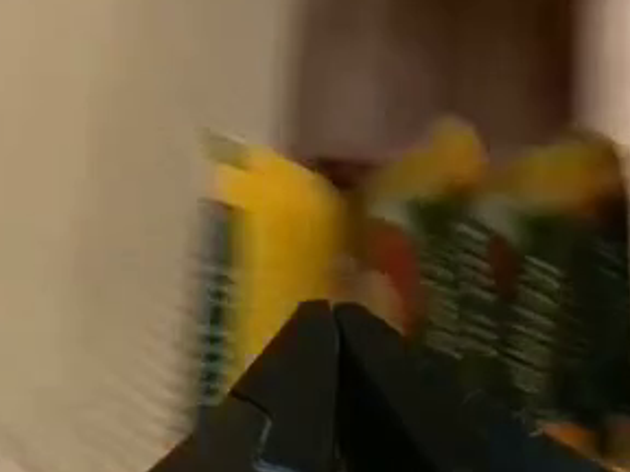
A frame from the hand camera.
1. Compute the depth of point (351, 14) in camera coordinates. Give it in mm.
About 224 millimeters from the camera.
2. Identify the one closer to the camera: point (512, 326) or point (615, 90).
point (512, 326)
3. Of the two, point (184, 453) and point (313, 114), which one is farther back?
I think point (313, 114).
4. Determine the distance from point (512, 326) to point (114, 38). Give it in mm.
Straight line: 158 millimeters.
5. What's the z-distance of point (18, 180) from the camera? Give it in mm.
It's roughly 218 millimeters from the lens.
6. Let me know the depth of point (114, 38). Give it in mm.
Close to 226 millimeters.
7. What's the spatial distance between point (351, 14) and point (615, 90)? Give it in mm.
Just about 85 millimeters.
